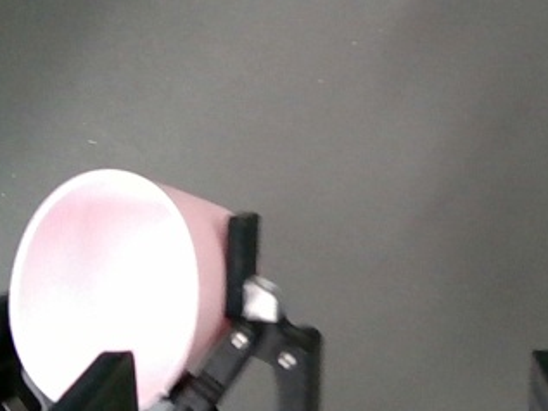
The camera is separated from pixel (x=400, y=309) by 0.62 m.
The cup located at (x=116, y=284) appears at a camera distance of 0.27 m.
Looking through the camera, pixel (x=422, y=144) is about 0.55 m away.
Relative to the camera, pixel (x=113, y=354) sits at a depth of 0.16 m.
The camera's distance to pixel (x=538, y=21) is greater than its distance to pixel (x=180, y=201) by 0.26 m.
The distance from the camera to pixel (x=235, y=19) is 0.54 m.
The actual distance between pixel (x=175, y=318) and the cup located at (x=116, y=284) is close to 0.04 m.
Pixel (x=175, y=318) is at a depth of 0.24 m.
